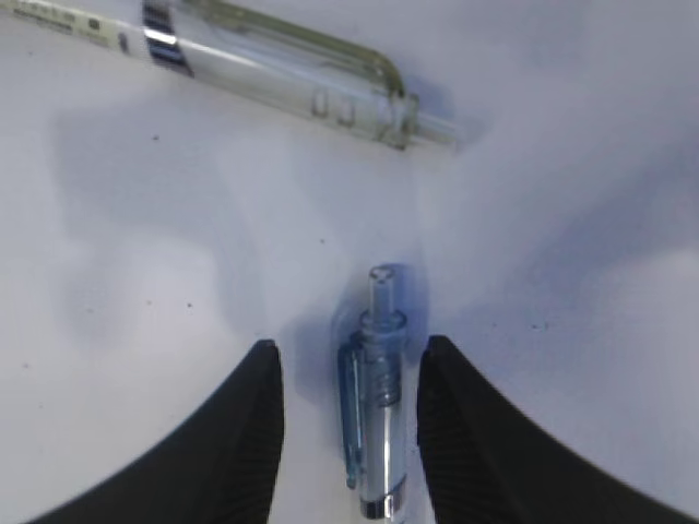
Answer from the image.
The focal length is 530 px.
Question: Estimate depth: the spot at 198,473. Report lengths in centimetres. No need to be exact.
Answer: Looks like 7 centimetres.

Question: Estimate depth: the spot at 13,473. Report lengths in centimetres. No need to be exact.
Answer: Looks like 15 centimetres.

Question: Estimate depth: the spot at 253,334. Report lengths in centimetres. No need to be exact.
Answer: Looks like 13 centimetres.

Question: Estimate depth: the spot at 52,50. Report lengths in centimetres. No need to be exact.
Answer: Looks like 11 centimetres.

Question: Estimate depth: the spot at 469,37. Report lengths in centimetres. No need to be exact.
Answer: Looks like 10 centimetres.

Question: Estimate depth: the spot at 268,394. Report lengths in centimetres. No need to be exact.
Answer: Looks like 10 centimetres.

